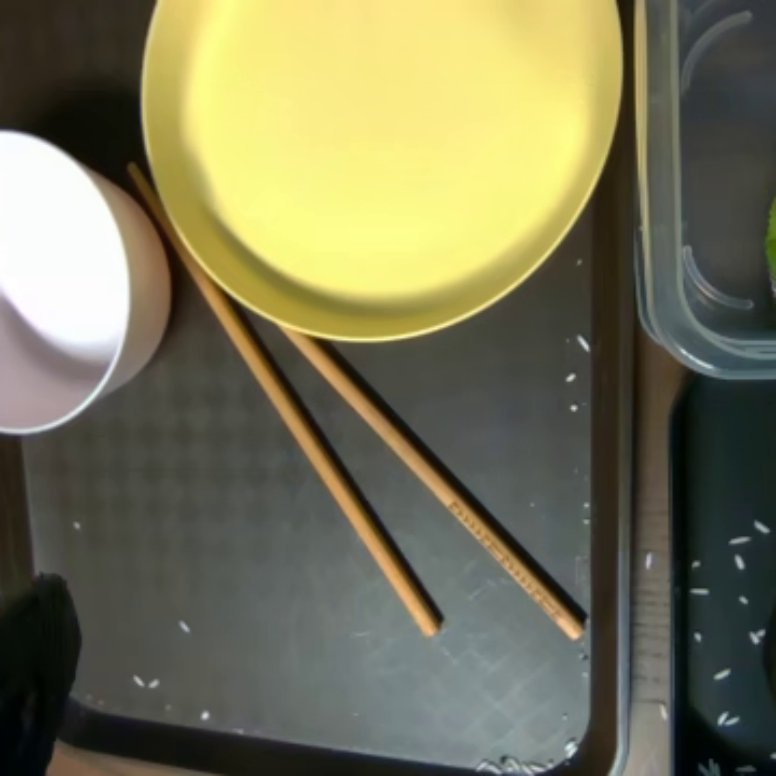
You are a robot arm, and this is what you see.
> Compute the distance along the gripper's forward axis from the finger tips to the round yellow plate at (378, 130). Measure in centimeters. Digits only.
21.8
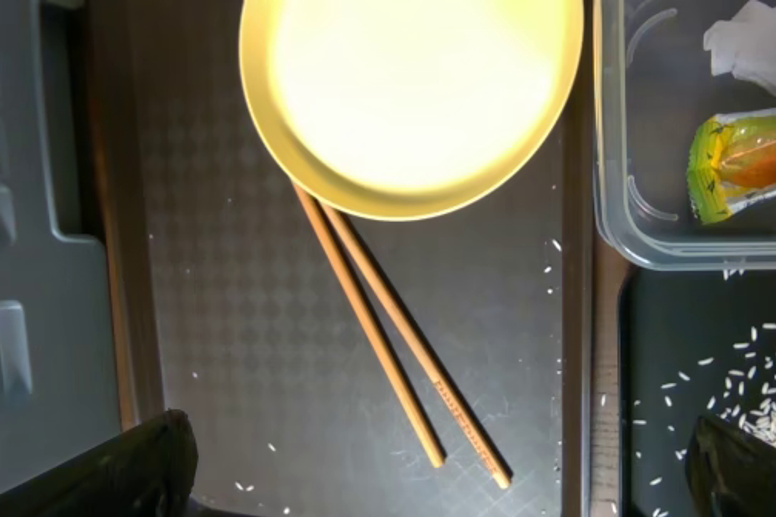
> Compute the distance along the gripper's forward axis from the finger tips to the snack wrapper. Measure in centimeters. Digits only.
15.1
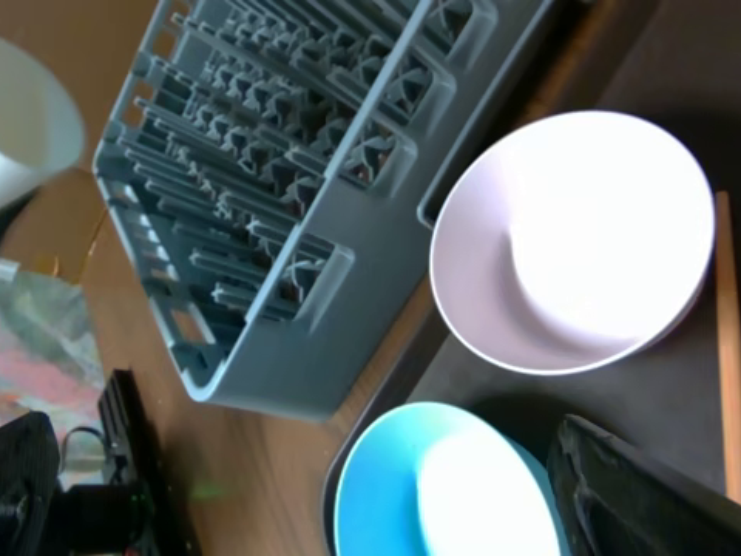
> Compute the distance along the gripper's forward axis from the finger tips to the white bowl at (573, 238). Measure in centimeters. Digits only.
16.8
